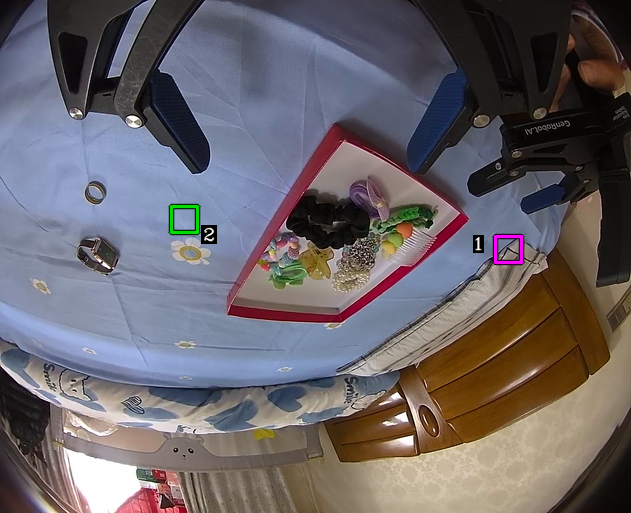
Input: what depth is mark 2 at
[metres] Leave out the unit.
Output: 0.215
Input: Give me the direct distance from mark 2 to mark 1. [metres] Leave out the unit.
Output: 0.604
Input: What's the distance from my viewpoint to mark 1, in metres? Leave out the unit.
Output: 0.414
